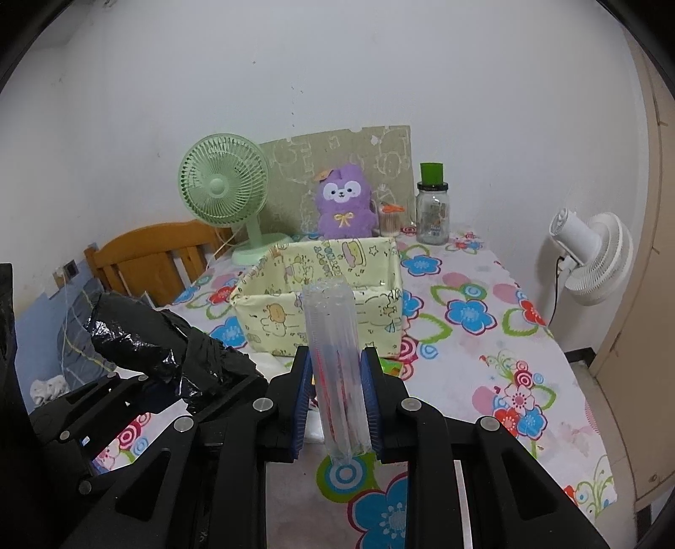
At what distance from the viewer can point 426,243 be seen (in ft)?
1.895

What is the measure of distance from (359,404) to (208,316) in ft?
1.343

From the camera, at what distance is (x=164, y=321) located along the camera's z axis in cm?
10.9

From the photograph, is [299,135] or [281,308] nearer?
[281,308]

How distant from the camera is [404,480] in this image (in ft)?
0.576

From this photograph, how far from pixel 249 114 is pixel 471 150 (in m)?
0.616

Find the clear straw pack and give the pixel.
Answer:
(336, 358)

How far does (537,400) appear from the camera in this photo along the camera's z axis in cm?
20.3

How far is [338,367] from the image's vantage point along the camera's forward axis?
0.111m

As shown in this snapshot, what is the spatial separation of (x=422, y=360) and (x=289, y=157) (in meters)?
0.609

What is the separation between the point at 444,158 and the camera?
1.914 ft

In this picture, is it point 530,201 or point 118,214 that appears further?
point 118,214

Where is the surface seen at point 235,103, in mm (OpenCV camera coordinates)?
(-284, -524, 556)

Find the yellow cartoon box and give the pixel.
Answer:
(375, 308)

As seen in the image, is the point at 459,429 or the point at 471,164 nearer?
the point at 459,429

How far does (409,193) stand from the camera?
0.649 metres

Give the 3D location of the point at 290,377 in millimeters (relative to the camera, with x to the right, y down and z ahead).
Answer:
(-17, 34, 95)

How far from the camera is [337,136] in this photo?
59.4 cm

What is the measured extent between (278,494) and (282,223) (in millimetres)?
690
